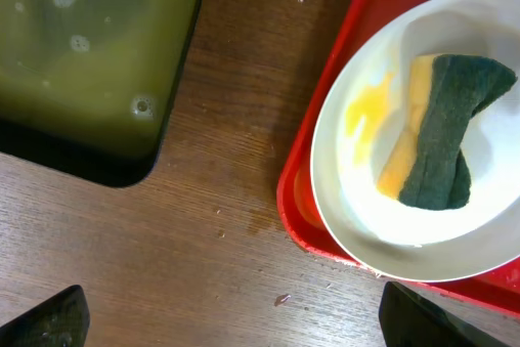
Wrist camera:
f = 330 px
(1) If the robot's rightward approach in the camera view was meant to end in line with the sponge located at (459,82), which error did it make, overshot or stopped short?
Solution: Stopped short
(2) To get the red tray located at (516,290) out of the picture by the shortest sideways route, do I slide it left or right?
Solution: Right
